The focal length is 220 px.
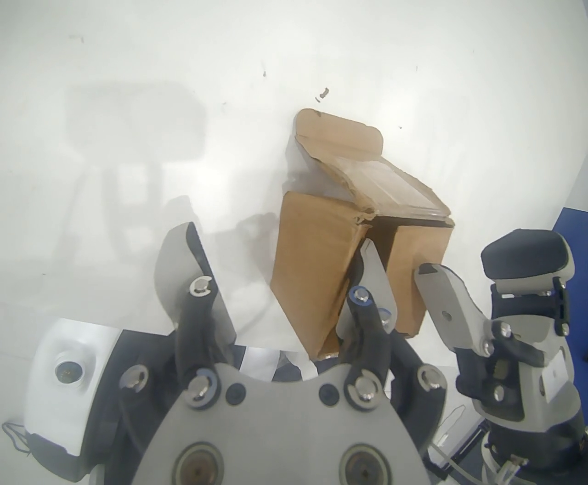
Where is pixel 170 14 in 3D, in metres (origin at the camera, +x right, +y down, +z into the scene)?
(-0.062, -0.123, 0.108)

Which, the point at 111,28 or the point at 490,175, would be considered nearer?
the point at 111,28

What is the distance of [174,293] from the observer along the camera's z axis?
0.286 ft

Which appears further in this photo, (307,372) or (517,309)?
(307,372)

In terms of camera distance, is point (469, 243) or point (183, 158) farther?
point (469, 243)

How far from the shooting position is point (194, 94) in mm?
125

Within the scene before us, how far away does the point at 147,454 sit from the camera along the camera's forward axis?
4.6 centimetres

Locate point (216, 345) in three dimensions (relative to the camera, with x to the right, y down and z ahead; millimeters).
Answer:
(-23, 35, 74)

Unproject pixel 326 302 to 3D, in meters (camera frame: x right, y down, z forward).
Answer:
(0.022, 0.032, 0.116)

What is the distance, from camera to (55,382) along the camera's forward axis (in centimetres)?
41.0

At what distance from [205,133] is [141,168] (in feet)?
0.141

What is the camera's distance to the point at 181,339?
0.233 ft

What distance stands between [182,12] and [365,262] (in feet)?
0.540

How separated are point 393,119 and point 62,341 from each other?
2.151 feet

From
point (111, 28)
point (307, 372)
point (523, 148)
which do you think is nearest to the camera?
point (111, 28)

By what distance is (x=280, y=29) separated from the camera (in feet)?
0.423

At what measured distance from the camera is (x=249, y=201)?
0.157m

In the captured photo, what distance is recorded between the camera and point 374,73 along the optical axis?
159 millimetres

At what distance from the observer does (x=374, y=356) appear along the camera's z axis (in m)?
0.069

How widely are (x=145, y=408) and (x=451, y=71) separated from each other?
0.989ft

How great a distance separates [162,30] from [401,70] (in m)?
0.170

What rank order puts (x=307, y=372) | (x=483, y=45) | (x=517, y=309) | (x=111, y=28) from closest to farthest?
(x=111, y=28), (x=517, y=309), (x=483, y=45), (x=307, y=372)
